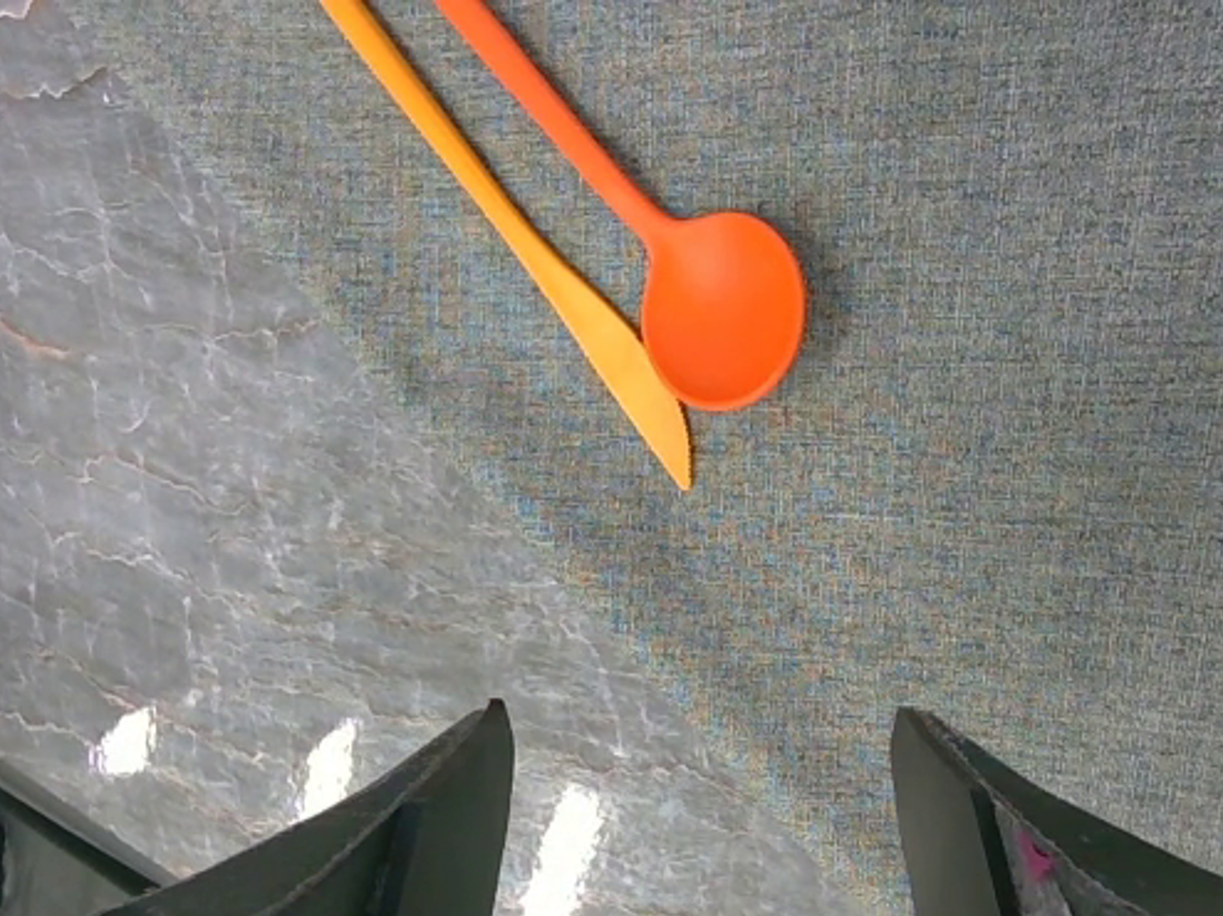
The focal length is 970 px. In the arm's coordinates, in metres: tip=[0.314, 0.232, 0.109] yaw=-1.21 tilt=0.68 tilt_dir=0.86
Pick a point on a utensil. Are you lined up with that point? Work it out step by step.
Utensil: at (605, 335)
Going straight down, the gripper lands at: (848, 577)
Error right in the image ≈ -0.061 m
Error up in the image ≈ 0.056 m
Image right, in the arm's axes = (cos(yaw), sin(yaw)) = (cos(-1.21), sin(-1.21)) = (0.353, -0.936)
Image up, in the arm's axes = (-sin(yaw), cos(yaw)) = (0.936, 0.353)
Move = error right · image right + error up · image up = -0.061 · (0.353, -0.936) + 0.056 · (0.936, 0.353) = (0.031, 0.077) m
Goal = tip + move = (0.314, 0.232) + (0.031, 0.077) = (0.345, 0.309) m
Length of the move = √(0.031² + 0.077²) = 0.083 m
Lined up (within 0.02 m)? 0.083 ≥ 0.02, so no
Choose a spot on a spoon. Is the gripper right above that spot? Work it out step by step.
Spoon: at (726, 285)
Going straight down, the gripper lands at: (848, 577)
Error right in the image ≈ -0.026 m
Error up in the image ≈ 0.067 m
Image right, in the arm's axes = (cos(yaw), sin(yaw)) = (cos(-1.21), sin(-1.21)) = (0.353, -0.936)
Image up, in the arm's axes = (-sin(yaw), cos(yaw)) = (0.936, 0.353)
Move = error right · image right + error up · image up = -0.026 · (0.353, -0.936) + 0.067 · (0.936, 0.353) = (0.054, 0.048) m
Goal = tip + move = (0.314, 0.232) + (0.054, 0.048) = (0.368, 0.280) m
Length of the move = √(0.054² + 0.048²) = 0.072 m
Lined up (within 0.02 m)? 0.072 ≥ 0.02, so no
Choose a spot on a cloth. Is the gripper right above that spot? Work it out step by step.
Cloth: at (1041, 501)
Going straight down, the gripper lands at: (848, 577)
Error right in the image ≈ 0.042 m
Error up in the image ≈ 0.021 m
Image right, in the arm's axes = (cos(yaw), sin(yaw)) = (cos(-1.21), sin(-1.21)) = (0.353, -0.936)
Image up, in the arm's axes = (-sin(yaw), cos(yaw)) = (0.936, 0.353)
Move = error right · image right + error up · image up = 0.042 · (0.353, -0.936) + 0.021 · (0.936, 0.353) = (0.034, -0.032) m
Goal = tip + move = (0.314, 0.232) + (0.034, -0.032) = (0.348, 0.200) m
Length of the move = √(0.034² + (-0.032)²) = 0.047 m
Lined up (within 0.02 m)? 0.047 ≥ 0.02, so no
